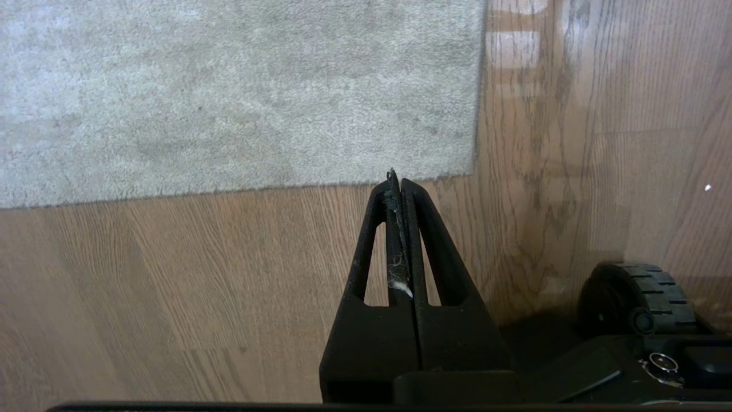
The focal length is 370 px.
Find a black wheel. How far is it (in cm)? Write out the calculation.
Location: (629, 288)
Edges: (580, 300), (686, 297)
Size in the image = √((686 - 580)² + (300 - 297)²) = 106 px
Actual size ≈ 13.5 cm
Depth = focal length · actual size / size in the image = 370 · 13.5 / 106 = 47.1 cm
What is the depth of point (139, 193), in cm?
50.6
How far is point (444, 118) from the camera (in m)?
0.45
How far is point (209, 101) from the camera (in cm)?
45.2
